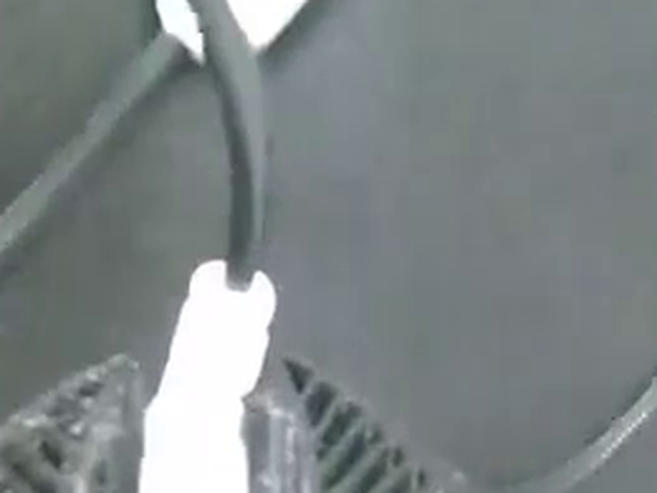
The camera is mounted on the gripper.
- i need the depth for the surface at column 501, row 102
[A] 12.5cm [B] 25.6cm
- [B]
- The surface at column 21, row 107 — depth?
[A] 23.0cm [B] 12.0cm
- [A]
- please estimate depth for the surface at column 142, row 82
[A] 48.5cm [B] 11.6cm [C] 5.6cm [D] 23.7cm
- [D]
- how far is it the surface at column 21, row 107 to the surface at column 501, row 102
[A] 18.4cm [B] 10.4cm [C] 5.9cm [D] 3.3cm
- [B]
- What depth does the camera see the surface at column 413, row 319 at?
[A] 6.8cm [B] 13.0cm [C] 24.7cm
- [C]
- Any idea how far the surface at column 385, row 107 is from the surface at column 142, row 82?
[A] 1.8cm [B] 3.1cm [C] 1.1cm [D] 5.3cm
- [D]
